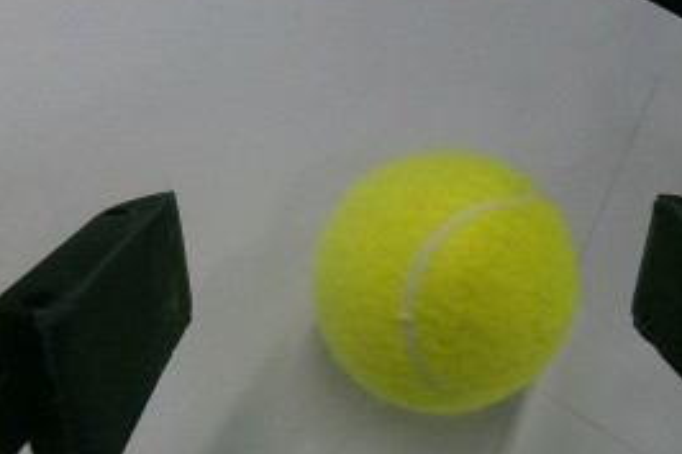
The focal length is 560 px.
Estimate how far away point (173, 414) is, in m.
0.147
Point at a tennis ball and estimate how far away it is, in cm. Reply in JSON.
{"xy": [447, 265], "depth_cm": 11.5}
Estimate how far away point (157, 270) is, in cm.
9.0
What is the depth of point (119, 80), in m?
0.198
